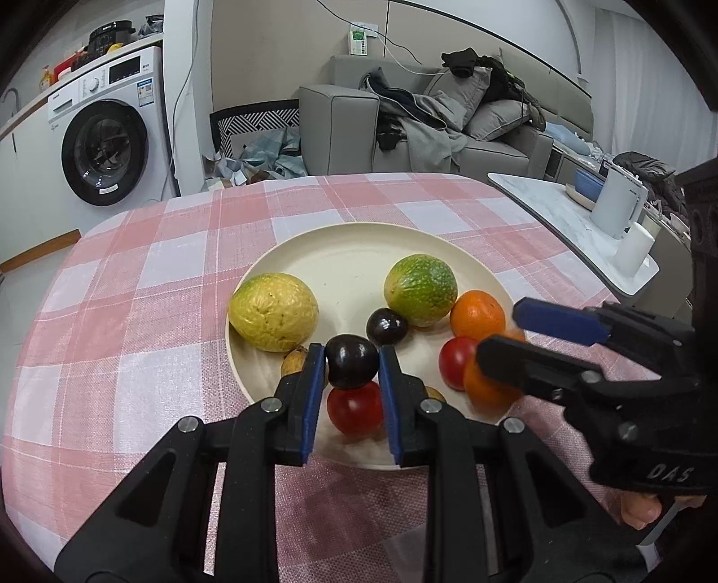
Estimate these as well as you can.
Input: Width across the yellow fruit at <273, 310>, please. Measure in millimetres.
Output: 45 millimetres
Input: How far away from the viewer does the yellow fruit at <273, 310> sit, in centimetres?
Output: 13.7 centimetres
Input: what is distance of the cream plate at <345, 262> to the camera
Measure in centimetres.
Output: 22.9 centimetres
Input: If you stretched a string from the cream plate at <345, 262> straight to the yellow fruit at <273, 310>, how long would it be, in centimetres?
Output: 10.3 centimetres
